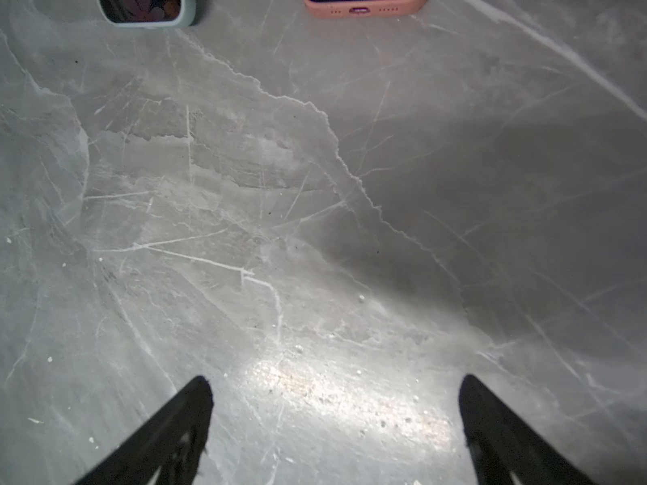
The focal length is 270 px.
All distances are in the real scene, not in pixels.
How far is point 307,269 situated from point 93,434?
21.0 cm

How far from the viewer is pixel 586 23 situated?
0.121 m

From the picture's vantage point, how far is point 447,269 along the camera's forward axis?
0.141m

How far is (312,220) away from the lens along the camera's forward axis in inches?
6.37

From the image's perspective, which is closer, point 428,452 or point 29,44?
point 428,452

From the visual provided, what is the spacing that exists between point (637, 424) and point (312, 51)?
0.239 m

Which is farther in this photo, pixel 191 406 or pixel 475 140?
pixel 475 140

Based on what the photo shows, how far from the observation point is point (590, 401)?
12.4 cm

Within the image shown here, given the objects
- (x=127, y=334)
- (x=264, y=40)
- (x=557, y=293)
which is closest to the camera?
(x=557, y=293)

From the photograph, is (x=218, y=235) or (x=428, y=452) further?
(x=218, y=235)

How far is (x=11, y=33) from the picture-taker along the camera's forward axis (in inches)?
9.39

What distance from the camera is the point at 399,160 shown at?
0.147 meters

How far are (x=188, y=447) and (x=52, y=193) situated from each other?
0.247 meters

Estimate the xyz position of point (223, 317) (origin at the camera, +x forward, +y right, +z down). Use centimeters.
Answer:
(18.0, -6.5, 4.5)

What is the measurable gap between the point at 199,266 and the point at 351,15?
171 mm

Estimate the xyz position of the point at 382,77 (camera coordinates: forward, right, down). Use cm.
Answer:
(14.9, 3.3, -8.6)

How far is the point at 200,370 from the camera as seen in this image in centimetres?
18.5

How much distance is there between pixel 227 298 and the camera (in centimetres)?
17.9

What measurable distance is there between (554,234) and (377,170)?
0.090 metres

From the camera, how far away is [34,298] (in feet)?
0.761

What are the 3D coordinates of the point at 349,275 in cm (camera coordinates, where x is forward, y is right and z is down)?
(15.6, 1.6, 1.7)

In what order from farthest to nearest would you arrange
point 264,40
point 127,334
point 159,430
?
point 127,334 → point 264,40 → point 159,430

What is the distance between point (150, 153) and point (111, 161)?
0.037 meters
